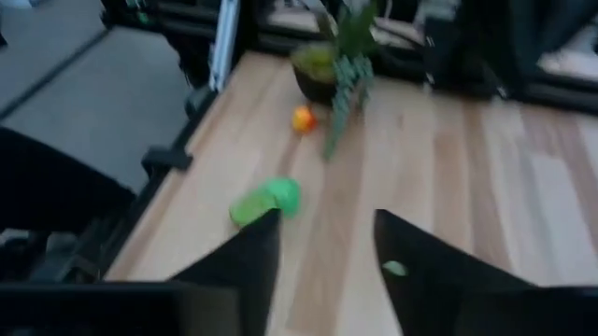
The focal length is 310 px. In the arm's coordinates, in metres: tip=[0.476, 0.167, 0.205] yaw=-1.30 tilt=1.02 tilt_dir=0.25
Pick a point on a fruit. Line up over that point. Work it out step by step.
Fruit: at (304, 118)
Spot straight below the gripper: (304, 331)
Error right in the image ≈ 0.000 m
Error up in the image ≈ 0.250 m
Image right, in the arm's axes = (cos(yaw), sin(yaw)) = (cos(-1.30), sin(-1.30)) = (0.267, -0.964)
Image up, in the arm's axes = (-sin(yaw), cos(yaw)) = (0.964, 0.267)
Move = error right × image right + error up × image up = 0.000 × (0.267, -0.964) + 0.250 × (0.964, 0.267) = (0.241, 0.067) m
Goal = tip + move = (0.476, 0.167) + (0.241, 0.067) = (0.717, 0.234) m
Distance to move = √(0.241² + 0.067²) = 0.250 m
Lined up before moving (within 0.02 m)? 0.250 ≥ 0.02, so no
